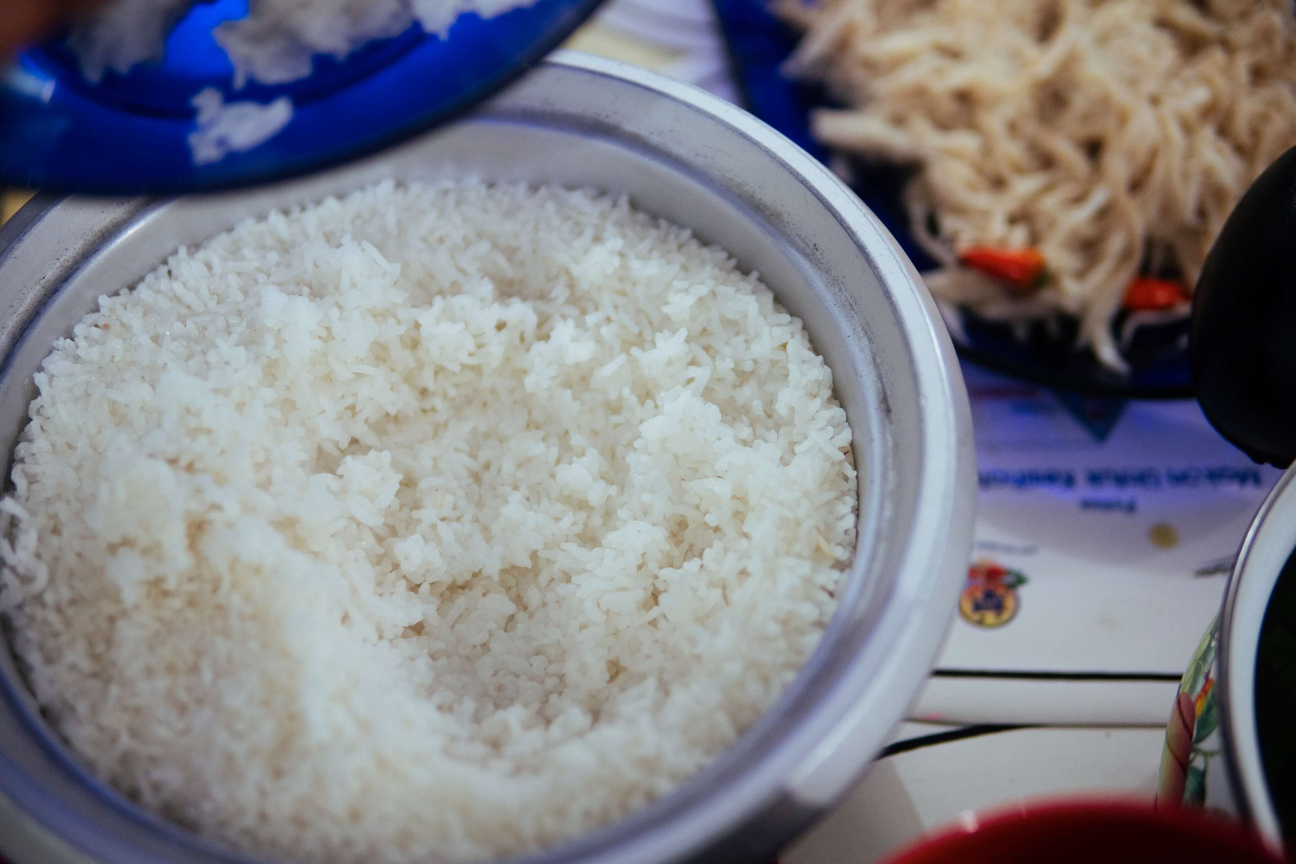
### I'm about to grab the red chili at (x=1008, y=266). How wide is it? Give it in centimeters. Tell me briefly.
Best guess: 1.0 centimetres.

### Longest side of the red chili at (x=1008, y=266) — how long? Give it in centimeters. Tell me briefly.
It comes to about 2.6 centimetres.

